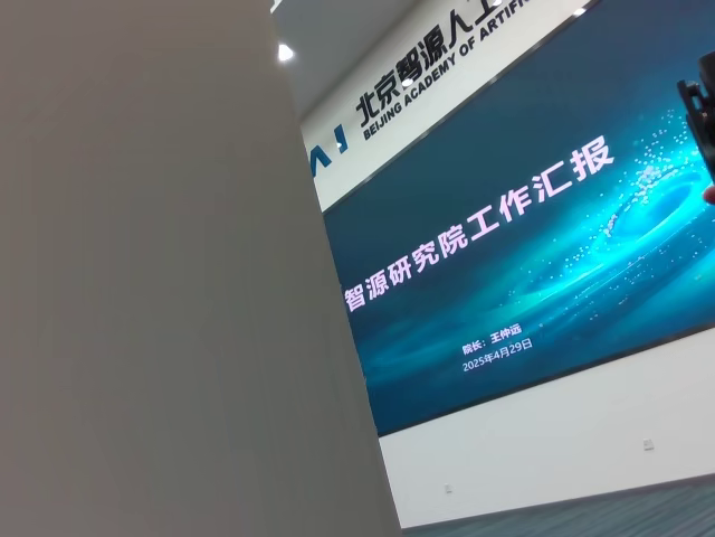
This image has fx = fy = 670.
Find the distance between the spot at pixel [636, 469] and the camera. Roughly 4.71 m
how far away is the lit screen at pixel [536, 224] from the camera in this shot Roughly 5.14 m
Give me the range from the camera to the spot at pixel [237, 128]. Roughly 0.57 m
Estimate depth: the spot at pixel [85, 199]. Roughly 0.46 m
Relative to the spot at pixel [568, 517], how far back does the spot at pixel [478, 401] sit? Roughly 0.88 m
depth of the spot at pixel [205, 501] Roughly 0.45 m
What's the range from the camera to the spot at pixel [99, 299]? Roughly 0.45 m
